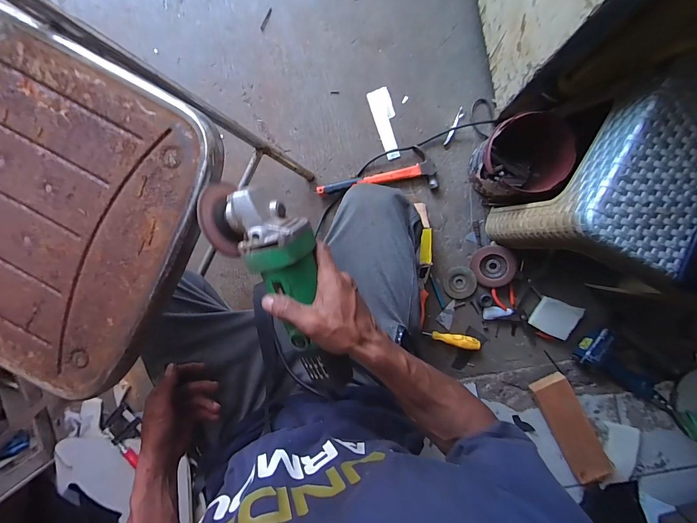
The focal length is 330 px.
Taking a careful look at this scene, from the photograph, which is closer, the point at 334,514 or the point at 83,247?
the point at 334,514

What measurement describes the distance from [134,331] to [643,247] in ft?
2.162

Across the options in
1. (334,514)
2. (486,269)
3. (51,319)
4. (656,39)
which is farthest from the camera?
(486,269)

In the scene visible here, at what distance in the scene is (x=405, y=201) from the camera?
0.558 metres

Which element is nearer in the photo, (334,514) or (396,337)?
(334,514)

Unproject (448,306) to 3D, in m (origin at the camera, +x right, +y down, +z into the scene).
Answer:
(0.233, 0.105, 0.758)

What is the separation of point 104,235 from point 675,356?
1099 millimetres

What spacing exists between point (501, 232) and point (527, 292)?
177 mm

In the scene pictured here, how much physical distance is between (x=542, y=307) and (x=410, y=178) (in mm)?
414

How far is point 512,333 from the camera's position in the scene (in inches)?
30.09

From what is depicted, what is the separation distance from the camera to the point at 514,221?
62.3cm

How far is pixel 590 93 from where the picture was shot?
2.011 ft

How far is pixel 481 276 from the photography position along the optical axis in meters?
0.741

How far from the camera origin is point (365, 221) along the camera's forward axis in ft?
1.742

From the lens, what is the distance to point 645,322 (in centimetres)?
83.0

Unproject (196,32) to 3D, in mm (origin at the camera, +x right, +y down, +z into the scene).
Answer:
(-344, -519, 740)

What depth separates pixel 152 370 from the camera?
1.702 ft

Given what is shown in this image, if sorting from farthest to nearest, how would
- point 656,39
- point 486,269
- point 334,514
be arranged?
point 486,269
point 656,39
point 334,514

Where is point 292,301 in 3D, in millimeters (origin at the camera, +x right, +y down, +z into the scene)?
(-58, 42, 341)

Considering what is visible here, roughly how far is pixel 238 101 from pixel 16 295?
565 mm

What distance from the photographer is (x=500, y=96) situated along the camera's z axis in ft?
2.076

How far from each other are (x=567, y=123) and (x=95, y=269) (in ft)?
2.479

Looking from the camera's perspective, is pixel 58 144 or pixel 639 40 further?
pixel 639 40
